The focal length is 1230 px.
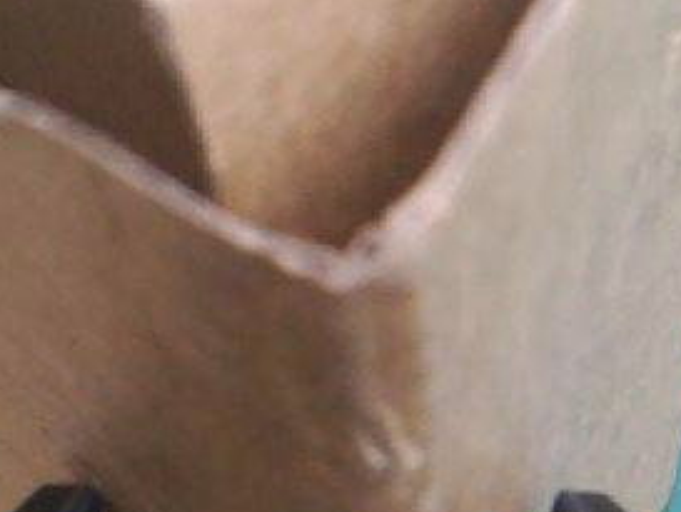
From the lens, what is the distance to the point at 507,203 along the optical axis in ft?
0.266

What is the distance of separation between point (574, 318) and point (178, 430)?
3.7 cm

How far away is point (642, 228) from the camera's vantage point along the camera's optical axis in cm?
12.7

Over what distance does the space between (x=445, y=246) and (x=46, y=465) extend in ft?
0.242

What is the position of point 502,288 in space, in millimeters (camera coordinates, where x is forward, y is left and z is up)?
(87, -11, -2)

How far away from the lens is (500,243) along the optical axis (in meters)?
0.082

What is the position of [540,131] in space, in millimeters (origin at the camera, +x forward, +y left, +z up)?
(82, -13, 8)

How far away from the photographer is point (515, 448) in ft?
0.347

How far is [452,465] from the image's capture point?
8.9 cm

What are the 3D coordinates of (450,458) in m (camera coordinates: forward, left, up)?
(0.088, -0.008, -0.014)

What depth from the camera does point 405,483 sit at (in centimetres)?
8.4

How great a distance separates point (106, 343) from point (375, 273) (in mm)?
33

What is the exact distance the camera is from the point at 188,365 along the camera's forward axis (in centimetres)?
8.8

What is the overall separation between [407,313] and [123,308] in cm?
2.5

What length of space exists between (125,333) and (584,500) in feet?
0.163

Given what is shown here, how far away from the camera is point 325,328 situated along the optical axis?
0.238 ft

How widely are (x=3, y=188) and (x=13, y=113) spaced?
1.0cm

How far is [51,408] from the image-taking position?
0.382ft
